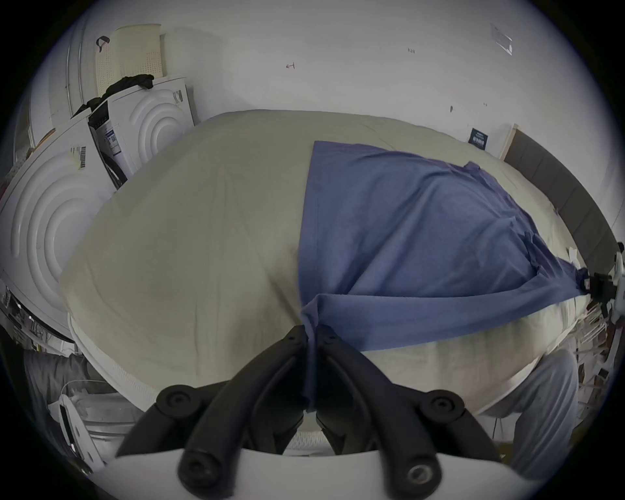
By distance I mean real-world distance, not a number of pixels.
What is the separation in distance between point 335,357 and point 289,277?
0.120 meters

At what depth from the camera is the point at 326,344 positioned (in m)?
0.085

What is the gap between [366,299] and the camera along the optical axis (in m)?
0.139

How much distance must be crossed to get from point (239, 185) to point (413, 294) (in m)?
0.308

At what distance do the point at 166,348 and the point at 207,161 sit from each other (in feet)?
1.347

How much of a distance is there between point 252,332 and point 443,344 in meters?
0.186

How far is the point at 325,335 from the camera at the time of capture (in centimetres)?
9.6

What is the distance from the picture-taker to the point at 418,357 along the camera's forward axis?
133 mm

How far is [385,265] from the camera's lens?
182 millimetres

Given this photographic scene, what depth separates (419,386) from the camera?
11.5cm

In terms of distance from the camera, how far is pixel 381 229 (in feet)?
0.703

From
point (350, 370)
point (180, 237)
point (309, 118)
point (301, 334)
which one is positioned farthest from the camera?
point (309, 118)

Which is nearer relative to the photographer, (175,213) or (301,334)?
(301,334)

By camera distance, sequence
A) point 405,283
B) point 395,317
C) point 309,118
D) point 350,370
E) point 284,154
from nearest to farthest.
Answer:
point 350,370 → point 395,317 → point 405,283 → point 284,154 → point 309,118

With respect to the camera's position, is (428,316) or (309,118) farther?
(309,118)

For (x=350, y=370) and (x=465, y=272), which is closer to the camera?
(x=350, y=370)

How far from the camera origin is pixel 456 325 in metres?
0.139

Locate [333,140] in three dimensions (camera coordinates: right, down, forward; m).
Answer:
(0.056, -0.297, 0.437)

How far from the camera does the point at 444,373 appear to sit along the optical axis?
119 millimetres

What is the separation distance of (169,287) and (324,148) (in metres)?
0.397

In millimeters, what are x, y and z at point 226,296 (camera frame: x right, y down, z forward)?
(-89, 47, 173)

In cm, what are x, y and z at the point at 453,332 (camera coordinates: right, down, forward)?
(14.2, 8.3, 13.8)

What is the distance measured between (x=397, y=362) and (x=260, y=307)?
0.137m
